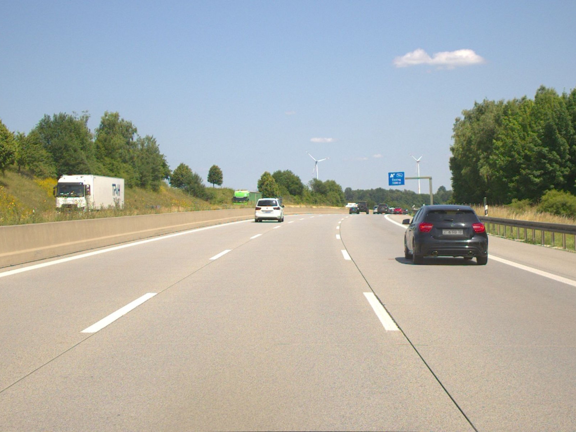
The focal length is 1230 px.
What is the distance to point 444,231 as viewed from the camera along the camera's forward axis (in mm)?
27636

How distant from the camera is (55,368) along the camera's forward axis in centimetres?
1107

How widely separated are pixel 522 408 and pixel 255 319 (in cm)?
694

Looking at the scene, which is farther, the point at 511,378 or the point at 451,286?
the point at 451,286

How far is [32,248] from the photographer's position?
29297 mm

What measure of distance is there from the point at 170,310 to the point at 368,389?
7.28 metres

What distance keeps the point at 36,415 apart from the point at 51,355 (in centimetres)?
333

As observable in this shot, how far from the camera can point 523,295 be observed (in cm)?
1984

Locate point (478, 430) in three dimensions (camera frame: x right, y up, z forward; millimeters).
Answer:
(1276, -1427, 8236)

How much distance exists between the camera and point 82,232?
35530 mm

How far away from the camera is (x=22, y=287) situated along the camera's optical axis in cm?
2089

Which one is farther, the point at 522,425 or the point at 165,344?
the point at 165,344

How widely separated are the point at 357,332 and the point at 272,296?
5.10 metres

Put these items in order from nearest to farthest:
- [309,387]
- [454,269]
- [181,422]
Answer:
1. [181,422]
2. [309,387]
3. [454,269]

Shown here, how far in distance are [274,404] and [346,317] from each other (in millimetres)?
6740

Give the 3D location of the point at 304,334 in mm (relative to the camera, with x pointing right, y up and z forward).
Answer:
(186, -1336, 13957)

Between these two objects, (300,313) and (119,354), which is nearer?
(119,354)

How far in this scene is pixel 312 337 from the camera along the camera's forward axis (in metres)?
13.7

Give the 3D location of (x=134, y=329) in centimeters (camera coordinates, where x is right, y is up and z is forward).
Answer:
(-178, -131, 1437)

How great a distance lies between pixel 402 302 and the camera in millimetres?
18463

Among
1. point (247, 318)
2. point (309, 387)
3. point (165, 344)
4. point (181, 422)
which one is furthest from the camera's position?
point (247, 318)

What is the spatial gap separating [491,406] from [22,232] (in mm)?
20972

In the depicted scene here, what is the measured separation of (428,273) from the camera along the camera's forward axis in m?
25.5
